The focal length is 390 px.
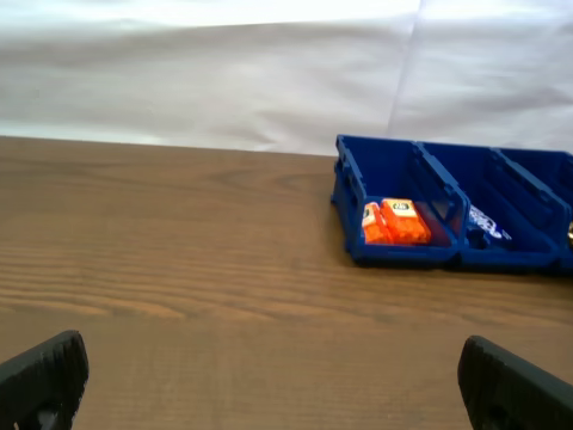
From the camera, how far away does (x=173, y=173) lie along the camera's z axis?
1.713 feet

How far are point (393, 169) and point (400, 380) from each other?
0.275 m

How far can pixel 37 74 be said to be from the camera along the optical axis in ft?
1.710

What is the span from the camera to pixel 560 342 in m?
0.337

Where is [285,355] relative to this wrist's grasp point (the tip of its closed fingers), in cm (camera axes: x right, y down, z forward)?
(0.4, 7.0, 19.7)

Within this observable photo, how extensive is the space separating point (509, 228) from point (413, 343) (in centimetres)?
21.1

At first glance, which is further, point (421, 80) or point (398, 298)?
point (421, 80)

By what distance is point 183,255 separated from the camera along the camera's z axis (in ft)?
1.246

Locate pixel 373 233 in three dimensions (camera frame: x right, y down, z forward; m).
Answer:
(0.088, 0.019, 0.402)

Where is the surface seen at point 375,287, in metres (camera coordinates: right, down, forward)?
(0.084, 0.068, 0.371)

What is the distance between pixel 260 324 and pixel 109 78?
0.421 m

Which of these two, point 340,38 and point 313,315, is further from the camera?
point 340,38

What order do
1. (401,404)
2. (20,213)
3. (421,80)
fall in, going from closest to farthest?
1. (401,404)
2. (20,213)
3. (421,80)

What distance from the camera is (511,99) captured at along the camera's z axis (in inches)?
22.99

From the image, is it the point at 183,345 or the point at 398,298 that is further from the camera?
the point at 398,298

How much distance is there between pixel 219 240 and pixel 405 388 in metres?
0.223

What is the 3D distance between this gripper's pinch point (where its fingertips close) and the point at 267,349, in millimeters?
210

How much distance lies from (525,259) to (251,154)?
1.253 feet

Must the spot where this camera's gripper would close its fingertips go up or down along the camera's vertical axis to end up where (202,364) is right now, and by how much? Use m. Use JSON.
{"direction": "down", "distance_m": 0.073}

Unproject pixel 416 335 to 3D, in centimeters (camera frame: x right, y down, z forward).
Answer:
(10.7, 9.9, 32.5)

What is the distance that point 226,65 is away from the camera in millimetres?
531

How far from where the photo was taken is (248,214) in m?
0.456

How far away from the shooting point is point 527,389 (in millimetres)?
71

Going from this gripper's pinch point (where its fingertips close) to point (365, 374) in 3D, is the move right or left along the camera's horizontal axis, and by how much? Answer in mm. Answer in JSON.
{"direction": "right", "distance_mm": 63}

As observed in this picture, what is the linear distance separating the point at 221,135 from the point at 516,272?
16.48 inches

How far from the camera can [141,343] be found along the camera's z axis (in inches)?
11.29

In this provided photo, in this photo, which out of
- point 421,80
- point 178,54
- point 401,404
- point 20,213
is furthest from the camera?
point 421,80
